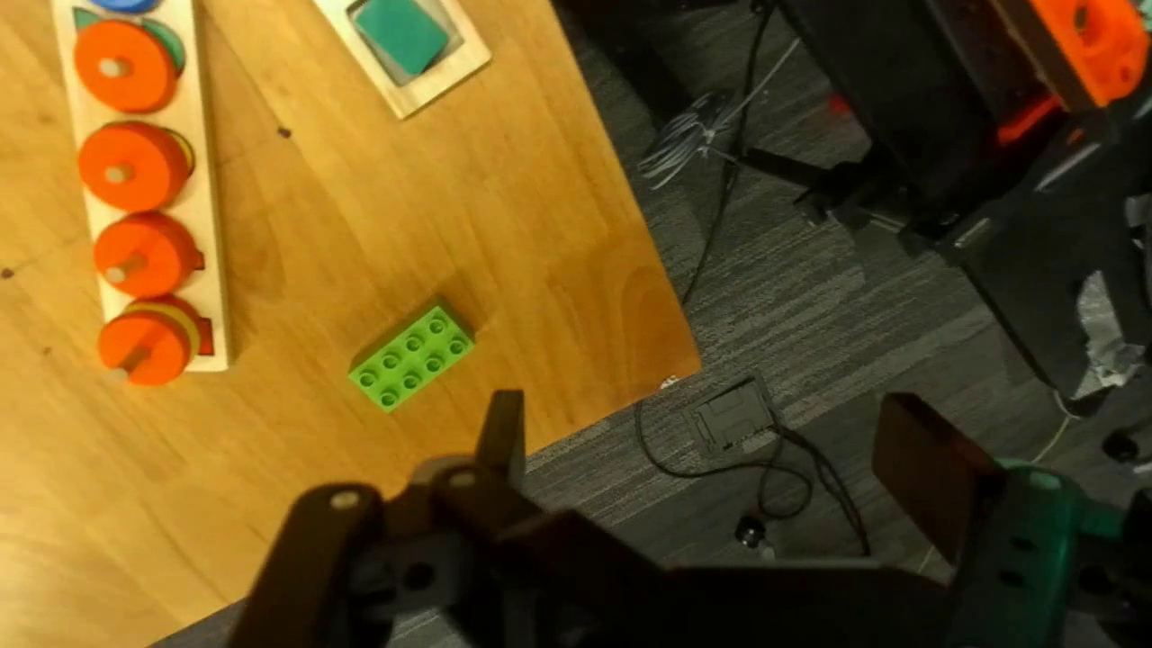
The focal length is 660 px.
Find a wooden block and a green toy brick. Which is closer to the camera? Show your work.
Wooden block: at (205, 214), depth ≈ 31.6 cm
Green toy brick: at (411, 359), depth ≈ 35.5 cm
Comparison: 31.6 < 35.5
Closer: wooden block
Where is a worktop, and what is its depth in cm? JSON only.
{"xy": [558, 226], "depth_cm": 36.2}
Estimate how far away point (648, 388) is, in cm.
41.2
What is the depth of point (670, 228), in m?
1.286
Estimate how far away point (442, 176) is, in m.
0.341
